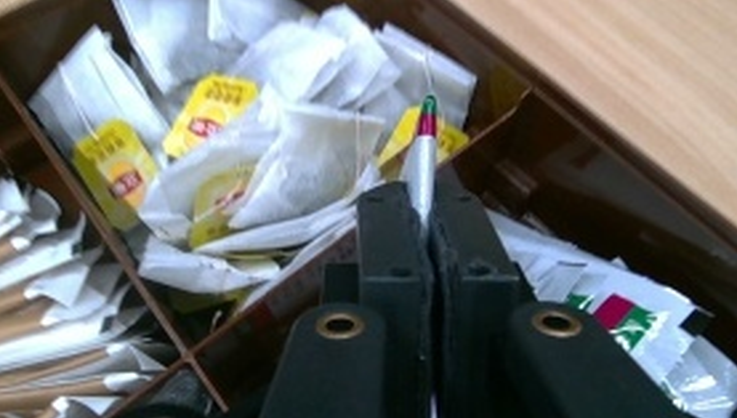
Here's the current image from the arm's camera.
point (469,123) depth beyond point (168,195) ... 4.2 centimeters.
which nearer point (232,169) or point (552,360) ... Point (552,360).
estimated 3D distance, point (690,129) to point (725,344) ... 10.7 centimeters.
point (552,360) / point (168,195) distance ... 12.8 centimeters.
distance camera to point (690,129) ... 24.4 centimeters.
range to point (725,344) ... 17.4 centimeters.
sensor-to-point (709,65) distance ... 26.1 centimeters.
